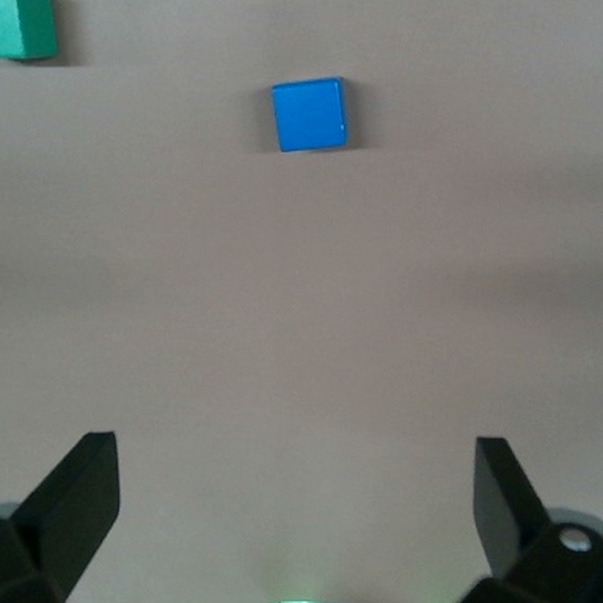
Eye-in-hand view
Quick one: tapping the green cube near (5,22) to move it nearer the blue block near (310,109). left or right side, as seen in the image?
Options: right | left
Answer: left
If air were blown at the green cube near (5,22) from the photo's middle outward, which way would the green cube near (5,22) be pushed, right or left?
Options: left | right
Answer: left
